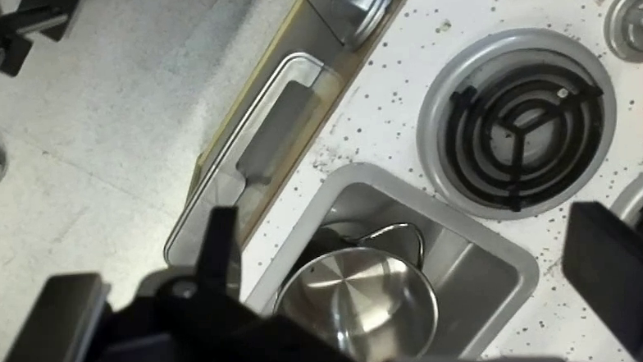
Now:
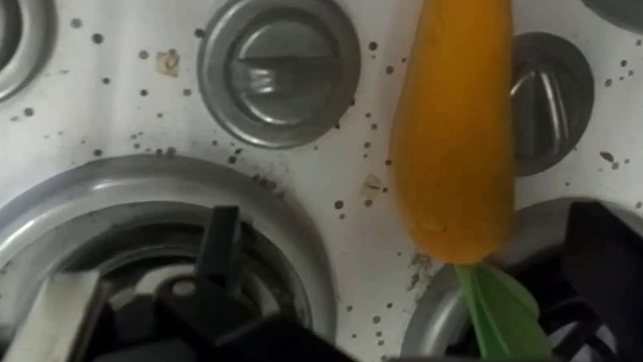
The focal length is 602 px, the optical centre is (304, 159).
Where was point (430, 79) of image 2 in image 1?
out of view
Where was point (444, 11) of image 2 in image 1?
out of view
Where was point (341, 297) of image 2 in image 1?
[605, 152]
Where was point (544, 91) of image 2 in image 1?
out of view
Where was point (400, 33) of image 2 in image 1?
out of view
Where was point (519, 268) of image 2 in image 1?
out of view
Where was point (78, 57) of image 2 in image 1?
out of view
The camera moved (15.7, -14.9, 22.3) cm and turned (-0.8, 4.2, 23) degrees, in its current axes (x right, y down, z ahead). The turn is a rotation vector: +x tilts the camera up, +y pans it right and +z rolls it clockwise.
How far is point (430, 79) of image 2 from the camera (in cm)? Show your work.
Match in image 1: out of view, so can't triangulate
Estimated depth ≈ 20.4 cm
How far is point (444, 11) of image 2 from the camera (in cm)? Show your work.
Match in image 1: out of view, so can't triangulate
Estimated depth ≈ 20.2 cm
